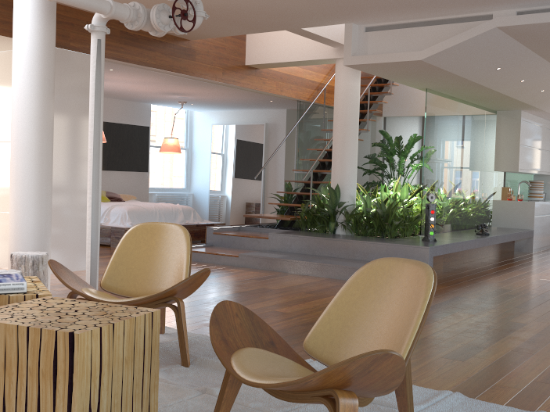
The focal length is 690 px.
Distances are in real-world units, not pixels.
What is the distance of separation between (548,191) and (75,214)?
9.42 m

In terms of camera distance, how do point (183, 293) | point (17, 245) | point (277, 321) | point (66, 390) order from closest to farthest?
point (66, 390)
point (183, 293)
point (277, 321)
point (17, 245)

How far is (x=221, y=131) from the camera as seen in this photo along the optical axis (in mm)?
13763

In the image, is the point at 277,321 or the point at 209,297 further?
the point at 209,297

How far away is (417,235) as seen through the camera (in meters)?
9.26

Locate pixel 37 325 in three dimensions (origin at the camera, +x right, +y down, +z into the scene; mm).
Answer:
(-802, 405, 2366)

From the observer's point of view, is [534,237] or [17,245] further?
[534,237]

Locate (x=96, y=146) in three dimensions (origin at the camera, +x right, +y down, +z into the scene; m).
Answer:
(-1.38, -0.46, 5.42)

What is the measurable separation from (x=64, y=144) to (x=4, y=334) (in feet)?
16.3

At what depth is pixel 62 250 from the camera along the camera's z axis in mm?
7144

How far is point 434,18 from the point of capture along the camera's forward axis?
6901 millimetres

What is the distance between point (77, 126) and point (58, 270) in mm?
3591

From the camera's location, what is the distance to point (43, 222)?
5635 mm

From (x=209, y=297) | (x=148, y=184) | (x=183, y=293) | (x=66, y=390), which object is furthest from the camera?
(x=148, y=184)

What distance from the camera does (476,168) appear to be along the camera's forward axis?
34.7 ft

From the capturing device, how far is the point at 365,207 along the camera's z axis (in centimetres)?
871

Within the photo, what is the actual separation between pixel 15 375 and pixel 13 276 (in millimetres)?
845

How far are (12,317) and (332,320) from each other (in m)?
1.22

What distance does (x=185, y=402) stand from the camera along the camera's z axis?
3.17 metres

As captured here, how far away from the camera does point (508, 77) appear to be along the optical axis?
8.38 m

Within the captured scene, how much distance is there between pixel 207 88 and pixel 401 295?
26.6 feet

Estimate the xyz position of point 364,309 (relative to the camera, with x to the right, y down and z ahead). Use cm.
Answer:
(36, 42, 280)

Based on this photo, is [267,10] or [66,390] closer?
[66,390]
